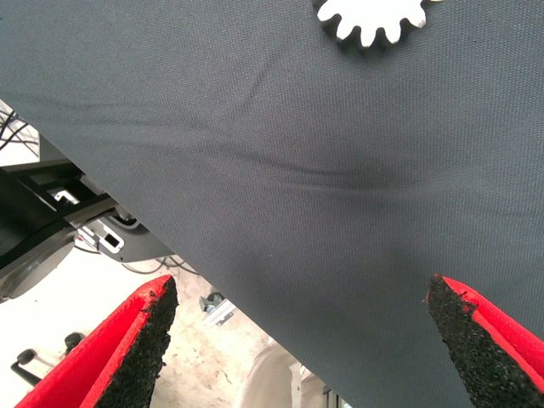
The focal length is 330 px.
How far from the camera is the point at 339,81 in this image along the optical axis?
0.130m

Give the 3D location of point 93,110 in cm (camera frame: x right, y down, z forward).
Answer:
(-8.5, -4.6, 15.2)

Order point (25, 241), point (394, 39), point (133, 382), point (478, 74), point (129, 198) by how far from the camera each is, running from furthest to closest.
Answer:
point (25, 241) → point (129, 198) → point (478, 74) → point (394, 39) → point (133, 382)

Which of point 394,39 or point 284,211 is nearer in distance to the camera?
point 394,39

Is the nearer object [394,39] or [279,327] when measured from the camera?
[394,39]

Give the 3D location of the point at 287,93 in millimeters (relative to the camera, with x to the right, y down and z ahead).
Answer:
(5, -48, 135)

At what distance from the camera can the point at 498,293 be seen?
6.08 inches

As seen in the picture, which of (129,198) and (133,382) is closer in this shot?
(133,382)

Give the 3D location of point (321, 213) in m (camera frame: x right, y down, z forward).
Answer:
(0.022, 0.002, 0.154)

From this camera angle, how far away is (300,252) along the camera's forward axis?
16.3cm

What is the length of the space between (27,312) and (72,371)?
1895 mm

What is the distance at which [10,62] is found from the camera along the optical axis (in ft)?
0.489

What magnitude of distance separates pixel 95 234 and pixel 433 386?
0.914 metres

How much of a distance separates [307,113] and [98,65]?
0.095m

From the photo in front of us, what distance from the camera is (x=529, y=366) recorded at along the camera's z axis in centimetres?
6.4

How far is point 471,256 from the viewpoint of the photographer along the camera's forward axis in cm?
15.0

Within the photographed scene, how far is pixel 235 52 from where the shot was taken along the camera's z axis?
0.132 metres

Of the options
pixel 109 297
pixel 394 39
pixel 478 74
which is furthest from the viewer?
pixel 109 297

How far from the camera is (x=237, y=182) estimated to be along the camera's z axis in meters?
0.155

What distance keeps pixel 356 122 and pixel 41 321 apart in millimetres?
1889

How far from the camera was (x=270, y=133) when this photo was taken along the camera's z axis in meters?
0.143

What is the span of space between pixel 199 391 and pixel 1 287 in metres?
1.463

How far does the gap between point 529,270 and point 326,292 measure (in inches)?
3.67
